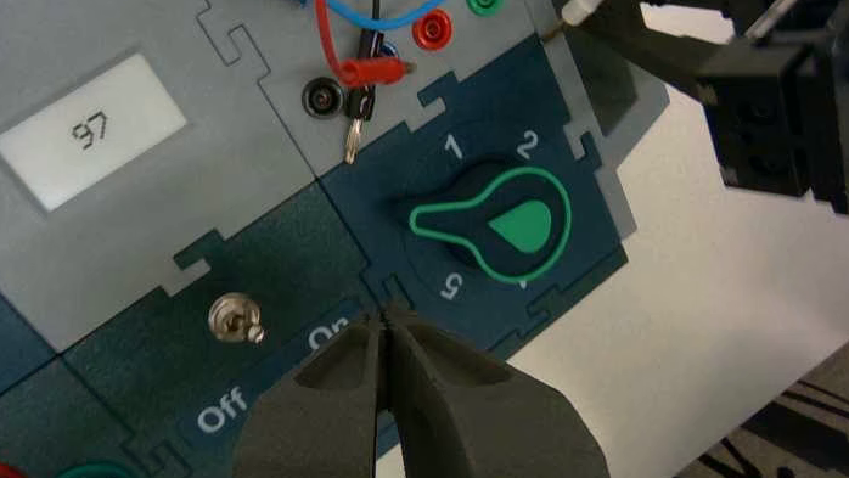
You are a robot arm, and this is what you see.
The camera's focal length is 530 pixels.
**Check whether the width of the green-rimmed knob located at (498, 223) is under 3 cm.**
Nope.

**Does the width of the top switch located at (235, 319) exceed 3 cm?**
Nope.

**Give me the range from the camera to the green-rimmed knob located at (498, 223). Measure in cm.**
18.4

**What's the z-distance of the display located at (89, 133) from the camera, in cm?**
15.7

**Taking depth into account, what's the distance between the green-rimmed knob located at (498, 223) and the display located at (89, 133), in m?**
0.135

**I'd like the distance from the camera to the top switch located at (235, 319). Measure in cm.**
18.0

